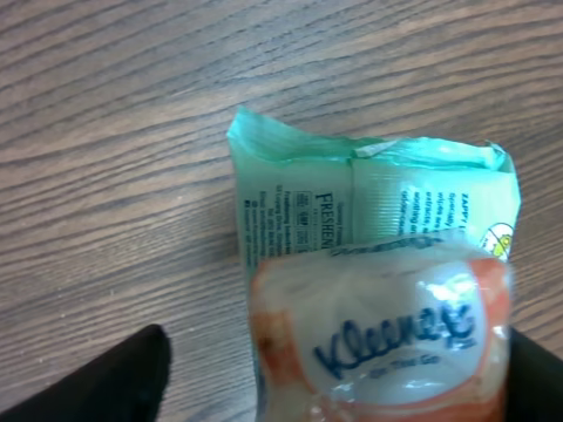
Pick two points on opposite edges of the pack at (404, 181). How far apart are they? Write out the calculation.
True span: about 7.1 cm
Edge pixels: (236, 192), (515, 175)
Apparent span = sqrt((515 - 236)^2 + (192 - 175)^2) = 280 px
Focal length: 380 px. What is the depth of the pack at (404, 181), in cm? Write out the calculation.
Distance = focal length * true span / apparent span = 380 * 7.1 / 280 = 9.6 cm
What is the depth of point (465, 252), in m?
0.081
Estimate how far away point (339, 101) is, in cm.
19.2
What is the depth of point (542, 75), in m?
0.201
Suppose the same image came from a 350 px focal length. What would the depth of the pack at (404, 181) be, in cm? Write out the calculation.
Distance = focal length * true span / apparent span = 350 * 7.1 / 280 = 8.9 cm
